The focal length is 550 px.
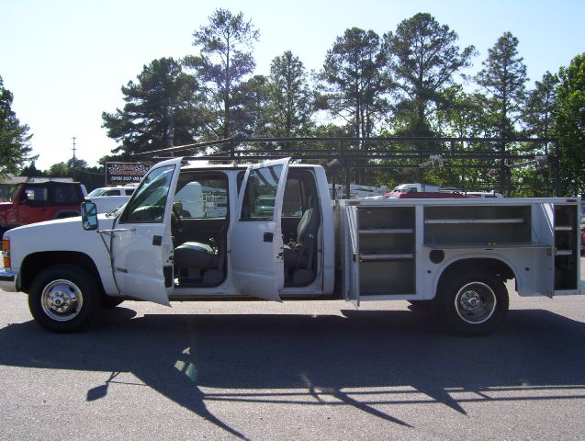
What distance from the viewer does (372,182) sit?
412 inches

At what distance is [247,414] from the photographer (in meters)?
4.32

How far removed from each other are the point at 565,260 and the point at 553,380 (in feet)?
6.29

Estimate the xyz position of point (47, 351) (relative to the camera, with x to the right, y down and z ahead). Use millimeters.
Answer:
(-2635, 1406, 5891)

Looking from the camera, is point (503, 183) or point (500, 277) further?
point (503, 183)

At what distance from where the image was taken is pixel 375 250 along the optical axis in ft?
21.2

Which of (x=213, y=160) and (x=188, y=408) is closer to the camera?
(x=188, y=408)

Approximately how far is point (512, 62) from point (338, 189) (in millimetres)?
41269

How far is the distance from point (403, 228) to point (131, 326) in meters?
3.65

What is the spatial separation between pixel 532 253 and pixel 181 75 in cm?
4043

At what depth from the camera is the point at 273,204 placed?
621cm

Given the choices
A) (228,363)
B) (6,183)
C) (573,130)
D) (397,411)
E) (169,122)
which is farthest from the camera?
(6,183)

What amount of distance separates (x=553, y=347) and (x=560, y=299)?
3383mm

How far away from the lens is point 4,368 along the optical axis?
5355mm

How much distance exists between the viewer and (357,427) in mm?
4086

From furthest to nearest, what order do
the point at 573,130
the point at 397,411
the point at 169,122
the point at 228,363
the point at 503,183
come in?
the point at 169,122
the point at 573,130
the point at 503,183
the point at 228,363
the point at 397,411

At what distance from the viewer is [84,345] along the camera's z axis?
611cm

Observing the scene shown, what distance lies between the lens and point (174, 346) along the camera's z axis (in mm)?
6137

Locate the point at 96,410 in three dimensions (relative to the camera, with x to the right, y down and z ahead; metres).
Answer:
(-1.56, 1.51, 4.38)

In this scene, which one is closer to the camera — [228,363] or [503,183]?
[228,363]

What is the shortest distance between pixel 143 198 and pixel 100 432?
305 cm

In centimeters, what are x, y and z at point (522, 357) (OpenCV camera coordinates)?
(242, 145, 578)

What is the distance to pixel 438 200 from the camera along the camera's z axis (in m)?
6.20
